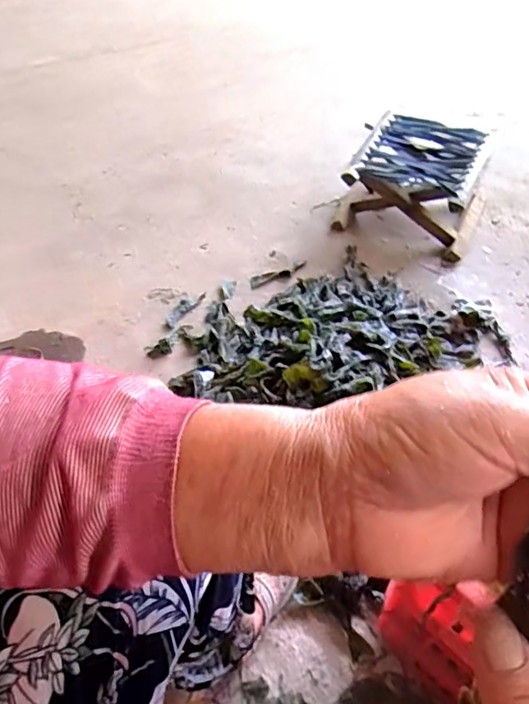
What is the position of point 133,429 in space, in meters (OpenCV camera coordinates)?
(-0.048, 0.028, 0.193)

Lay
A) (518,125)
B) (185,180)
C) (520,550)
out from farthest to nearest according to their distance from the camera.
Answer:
(518,125) > (185,180) > (520,550)

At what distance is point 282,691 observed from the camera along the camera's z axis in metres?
0.564

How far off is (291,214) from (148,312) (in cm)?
37.2

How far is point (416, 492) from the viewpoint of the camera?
0.162 metres

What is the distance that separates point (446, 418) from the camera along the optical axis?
15.6 centimetres

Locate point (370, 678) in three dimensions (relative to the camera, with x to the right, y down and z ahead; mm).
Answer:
(114, 350, 563)

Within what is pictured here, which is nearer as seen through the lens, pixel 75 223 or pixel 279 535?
pixel 279 535

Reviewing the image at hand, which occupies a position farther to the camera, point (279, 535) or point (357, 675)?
point (357, 675)

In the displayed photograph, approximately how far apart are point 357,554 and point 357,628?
0.500 meters

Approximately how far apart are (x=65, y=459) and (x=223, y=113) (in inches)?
51.96

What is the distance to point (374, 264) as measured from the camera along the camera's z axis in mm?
995

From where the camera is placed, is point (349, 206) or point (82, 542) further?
point (349, 206)

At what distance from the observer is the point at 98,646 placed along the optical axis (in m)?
0.262

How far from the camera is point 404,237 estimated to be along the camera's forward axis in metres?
1.055

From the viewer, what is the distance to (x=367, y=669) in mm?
570

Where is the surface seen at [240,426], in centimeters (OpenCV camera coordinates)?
(-0.8, 2.6, 18.4)

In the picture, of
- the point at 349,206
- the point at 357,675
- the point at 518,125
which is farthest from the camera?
the point at 518,125

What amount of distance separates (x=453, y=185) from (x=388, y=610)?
72.9 cm

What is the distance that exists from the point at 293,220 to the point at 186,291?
0.290m

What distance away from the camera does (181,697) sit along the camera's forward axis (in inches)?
20.50

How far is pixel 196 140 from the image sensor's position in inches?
50.91

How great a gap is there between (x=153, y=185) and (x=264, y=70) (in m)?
0.481
